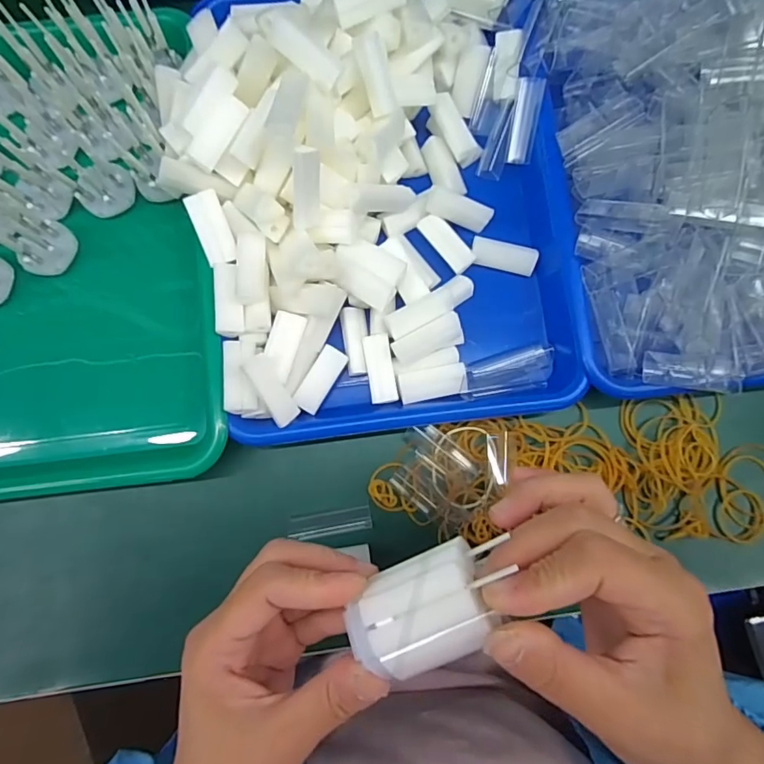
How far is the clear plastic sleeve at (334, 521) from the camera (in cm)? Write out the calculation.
Edges: (286, 536), (372, 522)
Physical size ≈ 5.7 cm
Size in pixels = √((372 − 286)² + (536 − 522)²) = 87 px
Focal length ≈ 490 px
Distance from the camera = focal length × physical size / size in pixels = 490 × 5.7 / 87 = 32.1 cm
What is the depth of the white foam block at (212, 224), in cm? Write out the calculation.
Edges: (198, 192), (229, 263)
Physical size ≈ 4.9 cm
Size in pixels = √((229 − 198)² + (263 − 192)²) = 77 px
Distance from the camera = focal length × physical size / size in pixels = 490 × 4.9 / 77 = 31.2 cm
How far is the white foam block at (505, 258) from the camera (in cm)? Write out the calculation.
Edges: (471, 248), (536, 264)
Physical size ≈ 4.8 cm
Size in pixels = √((536 − 471)² + (264 − 248)²) = 67 px
Distance from the camera = focal length × physical size / size in pixels = 490 × 4.8 / 67 = 35.1 cm
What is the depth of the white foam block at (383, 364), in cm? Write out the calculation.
Edges: (374, 334), (385, 403)
Physical size ≈ 4.6 cm
Size in pixels = √((385 − 374)² + (403 − 334)²) = 70 px
Distance from the camera = focal length × physical size / size in pixels = 490 × 4.6 / 70 = 32.2 cm
